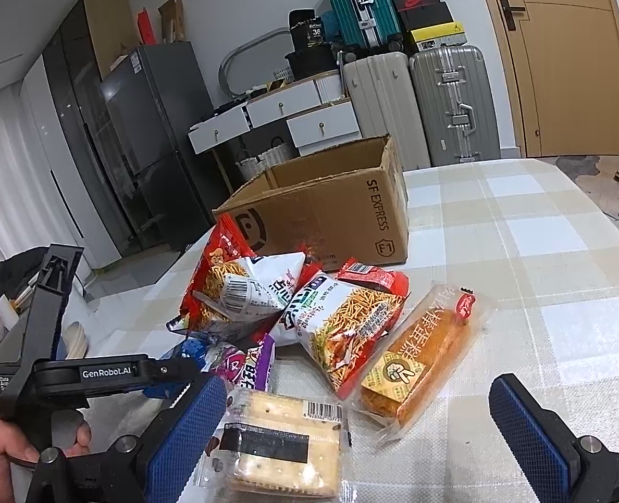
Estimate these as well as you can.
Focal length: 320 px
* **orange bread pack (x, y):** (420, 354)
